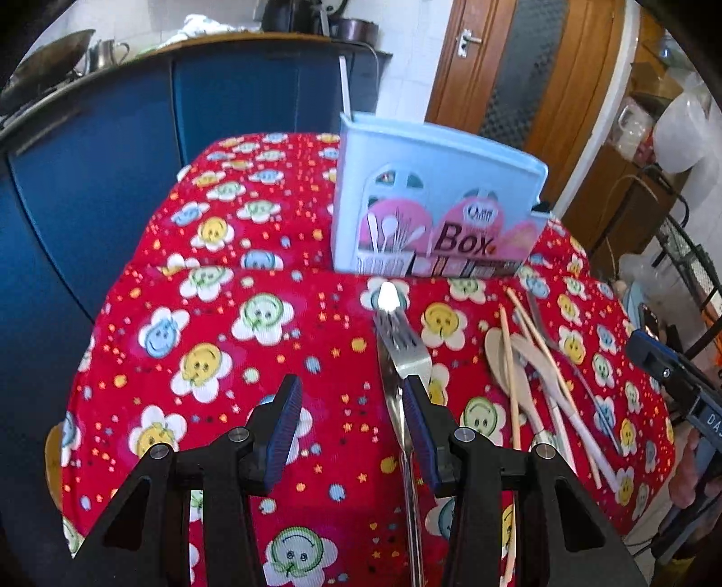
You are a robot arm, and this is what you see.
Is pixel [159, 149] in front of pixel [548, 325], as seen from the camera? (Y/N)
N

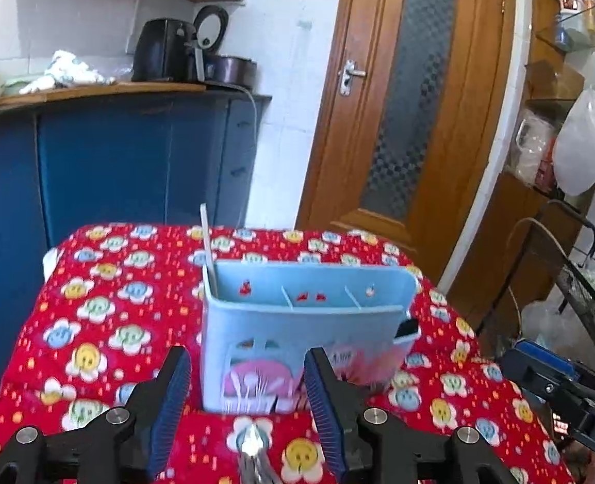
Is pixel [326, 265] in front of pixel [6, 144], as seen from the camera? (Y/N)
Y

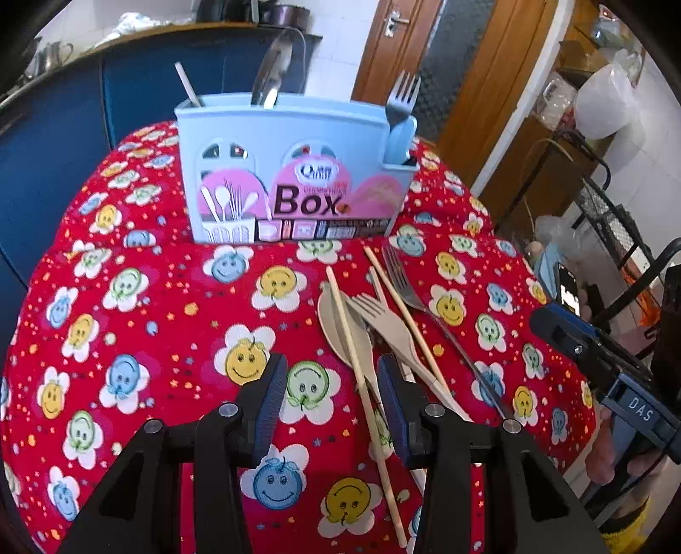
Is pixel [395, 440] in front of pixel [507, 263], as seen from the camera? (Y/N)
Y

